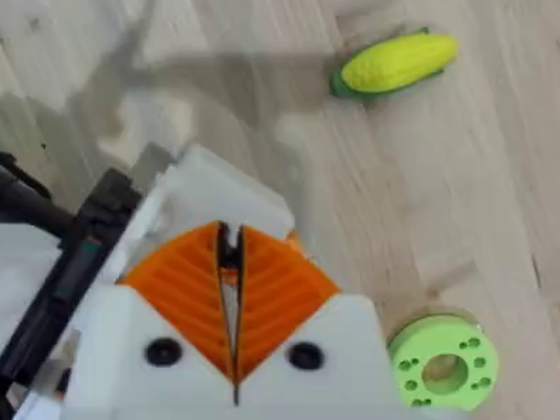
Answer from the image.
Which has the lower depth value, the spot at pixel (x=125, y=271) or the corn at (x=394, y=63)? spot at pixel (x=125, y=271)
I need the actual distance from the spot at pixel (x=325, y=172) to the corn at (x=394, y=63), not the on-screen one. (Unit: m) 0.093
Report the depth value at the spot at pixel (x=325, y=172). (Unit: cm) 40.7
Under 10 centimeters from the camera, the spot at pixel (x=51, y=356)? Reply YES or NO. NO
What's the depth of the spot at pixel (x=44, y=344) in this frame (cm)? 20.4
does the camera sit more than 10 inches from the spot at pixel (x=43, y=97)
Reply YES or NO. YES
